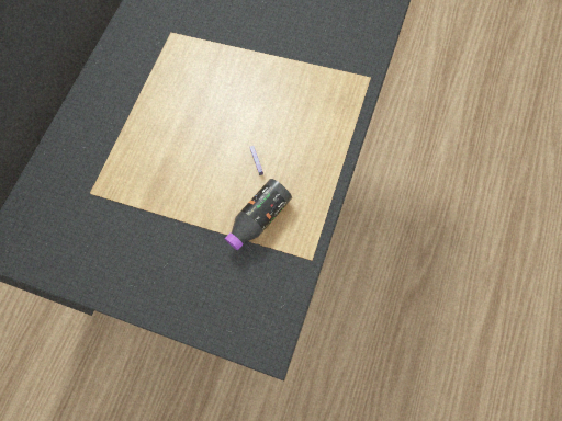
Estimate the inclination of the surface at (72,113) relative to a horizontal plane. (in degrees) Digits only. 0
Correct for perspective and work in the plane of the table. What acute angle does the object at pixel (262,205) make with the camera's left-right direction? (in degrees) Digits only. 50
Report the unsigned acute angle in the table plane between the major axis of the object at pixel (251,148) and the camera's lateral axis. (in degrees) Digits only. 72
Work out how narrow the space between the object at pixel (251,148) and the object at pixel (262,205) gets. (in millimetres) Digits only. 29
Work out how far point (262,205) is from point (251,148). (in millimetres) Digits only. 137
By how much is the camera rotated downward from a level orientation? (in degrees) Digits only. 68
